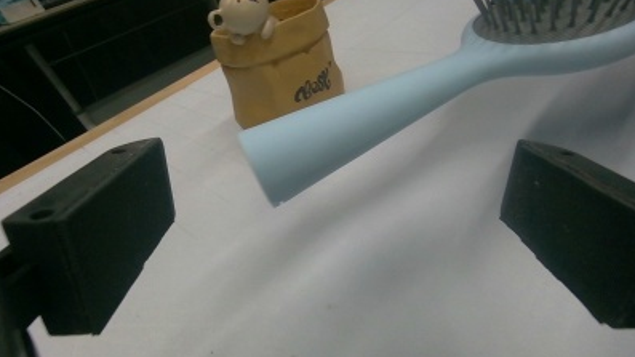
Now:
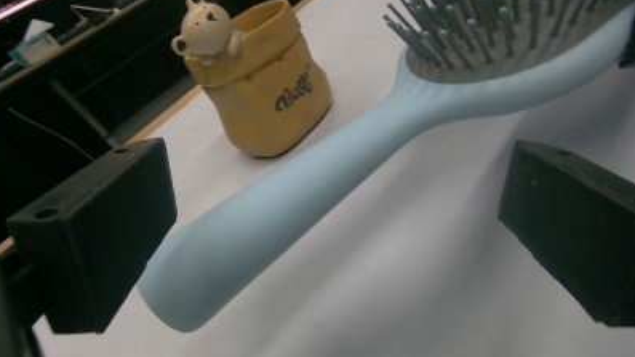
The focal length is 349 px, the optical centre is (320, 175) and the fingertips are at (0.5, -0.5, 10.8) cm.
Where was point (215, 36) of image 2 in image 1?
[252, 16]
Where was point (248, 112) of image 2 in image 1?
[267, 98]
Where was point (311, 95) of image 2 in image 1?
[328, 91]
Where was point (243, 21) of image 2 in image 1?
[275, 10]
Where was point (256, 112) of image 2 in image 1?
[276, 99]
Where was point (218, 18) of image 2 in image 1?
out of view
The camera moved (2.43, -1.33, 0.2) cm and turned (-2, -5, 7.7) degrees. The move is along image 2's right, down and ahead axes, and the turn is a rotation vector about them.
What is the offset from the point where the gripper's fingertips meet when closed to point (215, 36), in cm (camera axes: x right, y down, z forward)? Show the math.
Same point in image 1: (252, 16)
Lens distortion: small
Without the rotation = (252, 16) rotated by (2, 5, -7.7) degrees = (261, 12)
Disparity in x = 261 - 215 = 46 px
Pixels from centre = 261 - 320 = -59 px
Depth = (focal length * move right - pixels from centre * move ahead) / disparity = (349 * 2.43 - (-59) * 0.2) / 46 = (848.07 - (-11.8)) / 46 = 859.87 / 46 = 18.7 cm
Right of the camera = (x - centre x) * depth / focal length = (215 - 320) * 18.7 / 349 = -5.6 cm
Down from the camera = (y - centre y) * depth / focal length = (36 - 175) * 18.7 / 349 = -7.4 cm
Offset = (right, down, depth) - fingertips = (-5.6, -7.4, 18.7) - (0.5, -0.5, 10.8) = (-6.1, -6.9, 7.9) cm
Would closing now pinch that exact spot? no
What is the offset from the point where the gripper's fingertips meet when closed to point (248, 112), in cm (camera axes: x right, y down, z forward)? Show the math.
Same point in image 1: (267, 98)
Lens distortion: small
Without the rotation = (267, 98) rotated by (2, 5, -7.7) degrees = (287, 92)
Disparity in x = 287 - 248 = 39 px
Pixels from centre = 287 - 320 = -33 px
Depth = (focal length * move right - pixels from centre * move ahead) / disparity = (349 * 2.43 - (-33) * 0.2) / 39 = (848.07 - (-6.6)) / 39 = 854.67 / 39 = 21.9 cm
Right of the camera = (x - centre x) * depth / focal length = (248 - 320) * 21.9 / 349 = -4.5 cm
Down from the camera = (y - centre y) * depth / focal length = (112 - 175) * 21.9 / 349 = -4.0 cm
Offset = (right, down, depth) - fingertips = (-4.5, -4.0, 21.9) - (0.5, -0.5, 10.8) = (-5.0, -3.5, 11.1) cm
Would closing now pinch that exact spot? no
